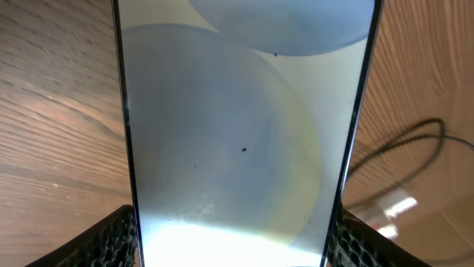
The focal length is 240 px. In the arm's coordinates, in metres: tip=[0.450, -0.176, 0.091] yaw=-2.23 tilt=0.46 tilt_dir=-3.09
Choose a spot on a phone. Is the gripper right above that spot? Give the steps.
Phone: pixel (244, 70)
Spot straight below the gripper: (235, 219)
Error right in the picture ≈ 0.010 m
Error up in the picture ≈ 0.052 m
Picture right, in the arm's axes = (cos(yaw), sin(yaw)) = (cos(-2.23), sin(-2.23)) = (-0.612, -0.790)
Picture up, in the arm's axes = (-sin(yaw), cos(yaw)) = (0.790, -0.612)
Move = error right × picture right + error up × picture up = 0.010 × (-0.612, -0.790) + 0.052 × (0.790, -0.612) = (0.035, -0.040) m
Goal = tip + move = (0.450, -0.176) + (0.035, -0.040) = (0.485, -0.216) m
Length of the move = √(0.035² + (-0.040)²) = 0.053 m
Lined up (within 0.02 m)? 0.053 ≥ 0.02, so no
